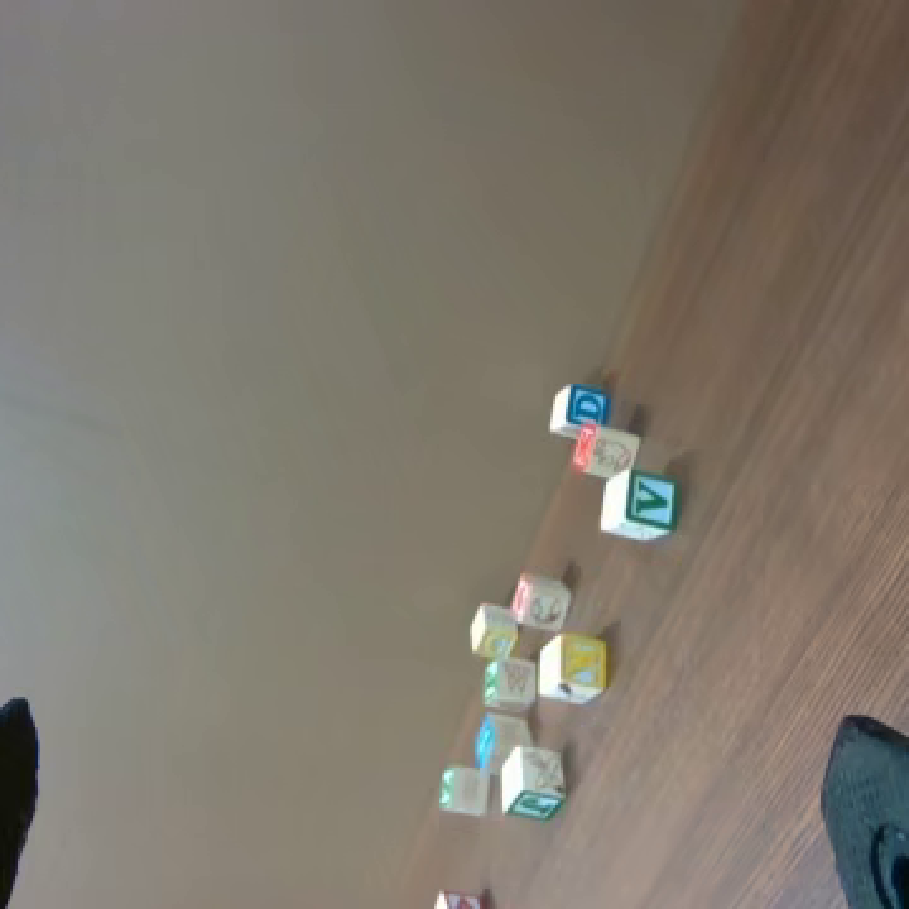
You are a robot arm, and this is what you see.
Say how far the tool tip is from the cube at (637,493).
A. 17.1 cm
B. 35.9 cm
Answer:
B
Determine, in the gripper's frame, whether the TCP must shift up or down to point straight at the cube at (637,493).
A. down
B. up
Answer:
A
